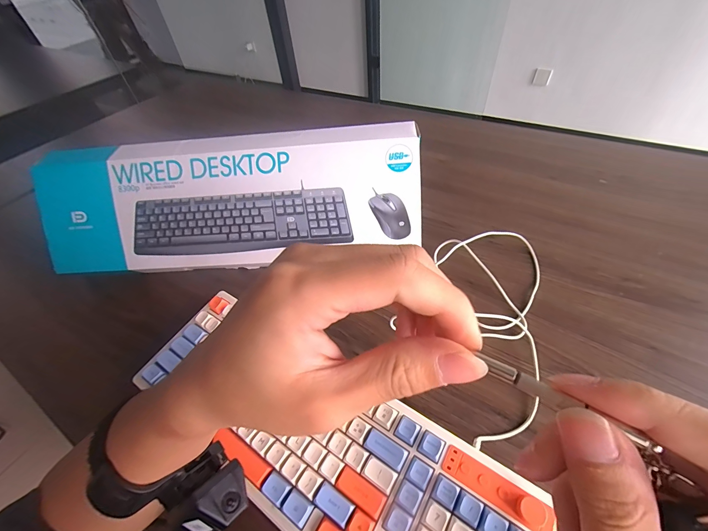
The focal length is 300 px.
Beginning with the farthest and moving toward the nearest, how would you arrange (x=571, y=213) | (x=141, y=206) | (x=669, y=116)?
(x=669, y=116) → (x=571, y=213) → (x=141, y=206)

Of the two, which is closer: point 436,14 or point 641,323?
point 641,323

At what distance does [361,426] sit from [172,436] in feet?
0.572

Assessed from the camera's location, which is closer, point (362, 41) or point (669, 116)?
point (669, 116)

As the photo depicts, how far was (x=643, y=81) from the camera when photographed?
166.1 cm

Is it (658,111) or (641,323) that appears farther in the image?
(658,111)

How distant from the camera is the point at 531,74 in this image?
1.846m

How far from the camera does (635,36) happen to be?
62.09 inches

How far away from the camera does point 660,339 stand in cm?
34.6

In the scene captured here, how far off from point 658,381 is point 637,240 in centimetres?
22.5

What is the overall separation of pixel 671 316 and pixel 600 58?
6.746 feet

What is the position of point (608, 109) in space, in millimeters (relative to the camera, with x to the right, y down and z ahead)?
(1503, -923, 1800)

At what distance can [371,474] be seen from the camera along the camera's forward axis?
260 millimetres

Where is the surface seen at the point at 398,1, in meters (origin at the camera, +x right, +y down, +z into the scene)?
(0.282, -1.679, 1.931)

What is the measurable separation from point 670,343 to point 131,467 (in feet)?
1.682

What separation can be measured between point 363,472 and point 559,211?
48.2 cm

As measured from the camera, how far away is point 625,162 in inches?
22.34

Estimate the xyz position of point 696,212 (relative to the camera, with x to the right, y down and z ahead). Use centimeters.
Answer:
(54.8, -8.6, 48.8)

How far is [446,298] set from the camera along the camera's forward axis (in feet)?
0.336

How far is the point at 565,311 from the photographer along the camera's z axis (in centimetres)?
37.7

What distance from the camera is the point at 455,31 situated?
6.316ft

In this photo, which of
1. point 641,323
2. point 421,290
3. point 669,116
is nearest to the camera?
point 421,290

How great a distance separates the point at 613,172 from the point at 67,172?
86.6 centimetres
